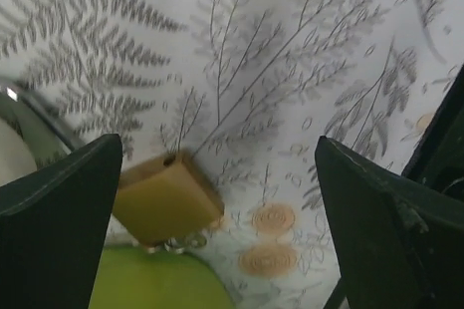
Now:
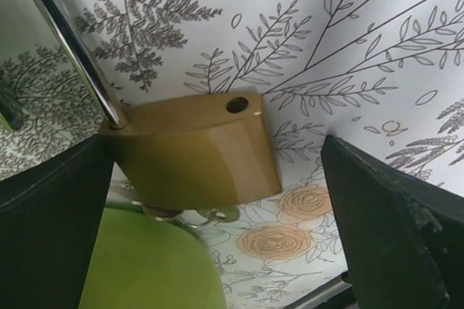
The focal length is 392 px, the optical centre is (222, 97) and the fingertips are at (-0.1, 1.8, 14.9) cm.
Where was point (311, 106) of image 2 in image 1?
[236, 147]
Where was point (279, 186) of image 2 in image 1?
[220, 212]
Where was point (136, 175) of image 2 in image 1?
[124, 217]
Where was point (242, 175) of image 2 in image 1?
[194, 208]
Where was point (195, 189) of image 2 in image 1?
[166, 222]
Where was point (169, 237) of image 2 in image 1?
[178, 265]
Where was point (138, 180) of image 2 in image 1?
[127, 221]
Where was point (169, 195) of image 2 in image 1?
[151, 229]
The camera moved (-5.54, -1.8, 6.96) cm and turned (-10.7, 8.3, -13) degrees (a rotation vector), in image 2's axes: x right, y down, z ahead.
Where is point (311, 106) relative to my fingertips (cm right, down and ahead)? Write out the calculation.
Same point in image 1: (236, 147)
Lens distortion: small
Without the rotation = (236, 147) rotated by (10.7, -8.3, 13) degrees = (176, 69)
Parallax in x = 176 − 311 = -135 px
Pixels from centre = 176 − 222 = -46 px
Depth = (focal length × move right − pixels from centre × move ahead) ÷ parallax = (392 × (-5.54) − (-46) × 6.96) ÷ (-135) = (-2171.68 − (-320.16)) ÷ (-135) = -1851.52 ÷ (-135) = 13.7 cm
Right of the camera = (x − centre x) × depth ÷ focal length = (311 − 222) × 13.7 ÷ 392 = 3.1 cm
Down from the camera = (y − centre y) × depth ÷ focal length = (106 − 97) × 13.7 ÷ 392 = 0.3 cm
From the fingertips = (right, down, depth) − fingertips = (3.1, 0.3, 13.7) − (-0.1, 1.8, 14.9) = (3.2, -1.5, -1.2) cm
Between the fingers? no
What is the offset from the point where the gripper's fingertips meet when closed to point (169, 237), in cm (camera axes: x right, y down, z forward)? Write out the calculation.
Same point in image 1: (178, 265)
Lens distortion: small
Without the rotation = (178, 265) rotated by (10.7, -8.3, 13) degrees = (96, 168)
Parallax in x = 96 − 169 = -73 px
Pixels from centre = 96 − 222 = -126 px
Depth = (focal length × move right − pixels from centre × move ahead) ÷ parallax = (392 × (-5.54) − (-126) × 6.96) ÷ (-73) = (-2171.68 − (-876.96)) ÷ (-73) = -1294.72 ÷ (-73) = 17.7 cm
Right of the camera = (x − centre x) × depth ÷ focal length = (169 − 222) × 17.7 ÷ 392 = -2.4 cm
Down from the camera = (y − centre y) × depth ÷ focal length = (237 − 97) × 17.7 ÷ 392 = 6.3 cm
From the fingertips = (right, down, depth) − fingertips = (-2.4, 6.3, 17.7) − (-0.1, 1.8, 14.9) = (-2.3, 4.5, 2.8) cm
Between the fingers? no
